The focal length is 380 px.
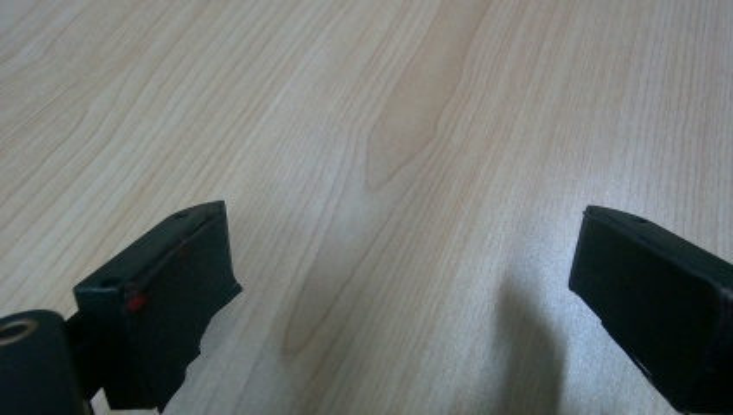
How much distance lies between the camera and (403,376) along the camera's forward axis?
104 mm

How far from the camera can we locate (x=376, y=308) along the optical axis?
11.3 centimetres

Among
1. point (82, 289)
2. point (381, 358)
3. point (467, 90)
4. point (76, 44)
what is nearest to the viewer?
point (82, 289)

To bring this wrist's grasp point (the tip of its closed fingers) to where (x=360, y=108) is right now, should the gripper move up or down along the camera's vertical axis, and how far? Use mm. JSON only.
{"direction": "up", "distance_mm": 47}

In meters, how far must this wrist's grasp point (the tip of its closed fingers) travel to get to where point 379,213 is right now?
0.015

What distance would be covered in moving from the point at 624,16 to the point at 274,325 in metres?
0.188

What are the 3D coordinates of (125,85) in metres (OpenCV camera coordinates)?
(-0.107, -0.054, 0.165)

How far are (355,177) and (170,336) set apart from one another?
0.263ft

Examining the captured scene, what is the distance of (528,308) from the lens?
109 mm

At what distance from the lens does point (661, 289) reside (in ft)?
0.218

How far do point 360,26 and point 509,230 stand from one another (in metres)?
0.114

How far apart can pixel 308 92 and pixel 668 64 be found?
143 mm

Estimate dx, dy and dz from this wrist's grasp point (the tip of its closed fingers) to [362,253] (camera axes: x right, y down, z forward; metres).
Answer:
(-0.011, 0.007, 0.007)

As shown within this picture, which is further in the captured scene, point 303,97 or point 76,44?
point 76,44

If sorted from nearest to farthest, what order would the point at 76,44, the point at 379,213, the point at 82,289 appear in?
the point at 82,289
the point at 379,213
the point at 76,44

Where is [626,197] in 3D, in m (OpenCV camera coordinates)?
(0.086, -0.003, 0.123)

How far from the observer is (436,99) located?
147mm

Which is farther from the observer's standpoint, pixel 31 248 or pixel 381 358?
pixel 31 248

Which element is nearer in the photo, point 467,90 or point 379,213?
point 379,213

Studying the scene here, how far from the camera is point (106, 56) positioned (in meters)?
0.176

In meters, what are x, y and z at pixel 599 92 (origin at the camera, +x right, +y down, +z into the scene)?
(0.089, -0.044, 0.143)

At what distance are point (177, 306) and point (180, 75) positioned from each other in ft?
0.429

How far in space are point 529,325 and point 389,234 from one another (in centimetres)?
4.9

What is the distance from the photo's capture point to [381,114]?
0.479ft

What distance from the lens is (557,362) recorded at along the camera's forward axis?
0.102 meters

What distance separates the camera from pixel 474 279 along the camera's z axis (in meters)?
0.114

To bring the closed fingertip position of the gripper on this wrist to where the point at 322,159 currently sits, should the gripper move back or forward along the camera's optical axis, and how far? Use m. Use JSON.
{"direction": "forward", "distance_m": 0.025}
